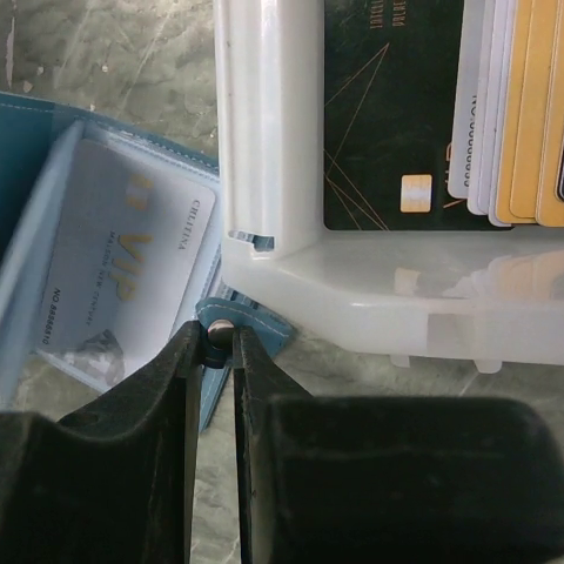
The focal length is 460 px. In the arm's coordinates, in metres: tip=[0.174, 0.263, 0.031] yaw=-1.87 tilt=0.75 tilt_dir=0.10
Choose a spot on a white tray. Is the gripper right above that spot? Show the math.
White tray: pixel (252, 131)
Spot straight below the gripper: (228, 330)
Gap right in the image ≈ 0.013 m
Gap up in the image ≈ 0.060 m
Image right, in the arm's axes = (cos(yaw), sin(yaw)) = (cos(-1.87), sin(-1.87)) = (-0.295, -0.956)
Image up, in the arm's axes = (-sin(yaw), cos(yaw)) = (0.956, -0.295)
Move = gap right × image right + gap up × image up = 0.013 × (-0.295, -0.956) + 0.060 × (0.956, -0.295) = (0.054, -0.030) m
New position = tip + move = (0.174, 0.263) + (0.054, -0.030) = (0.228, 0.233) m
Distance to move = √(0.054² + (-0.030)²) = 0.062 m
Lined up (within 0.02 m)? 0.062 ≥ 0.02, so no
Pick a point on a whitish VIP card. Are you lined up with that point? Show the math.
Whitish VIP card: pixel (129, 253)
Spot straight below the gripper: (228, 330)
Gap right in the image ≈ -0.039 m
Gap up in the image ≈ 0.022 m
Image right, in the arm's axes = (cos(yaw), sin(yaw)) = (cos(-1.87), sin(-1.87)) = (-0.295, -0.956)
Image up, in the arm's axes = (-sin(yaw), cos(yaw)) = (0.956, -0.295)
Move = gap right × image right + gap up × image up = -0.039 × (-0.295, -0.956) + 0.022 × (0.956, -0.295) = (0.033, 0.031) m
New position = tip + move = (0.174, 0.263) + (0.033, 0.031) = (0.207, 0.294) m
Distance to move = √(0.033² + 0.031²) = 0.045 m
Lined up (within 0.02 m)? 0.045 ≥ 0.02, so no
